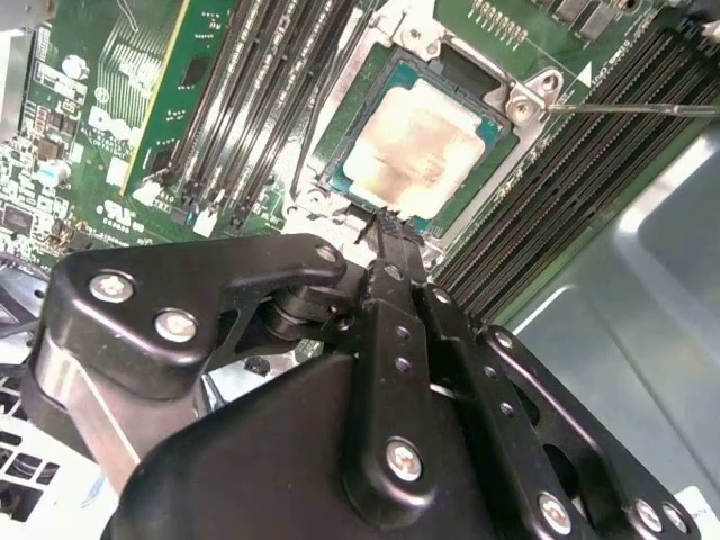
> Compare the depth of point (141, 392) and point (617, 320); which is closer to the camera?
Point (141, 392)
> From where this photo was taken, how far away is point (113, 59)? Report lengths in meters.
Around 0.16 m
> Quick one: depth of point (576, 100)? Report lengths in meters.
Around 0.16 m
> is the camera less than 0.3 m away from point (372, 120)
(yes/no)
Yes
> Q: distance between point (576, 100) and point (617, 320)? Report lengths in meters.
Around 0.08 m
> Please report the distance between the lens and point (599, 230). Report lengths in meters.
Around 0.19 m
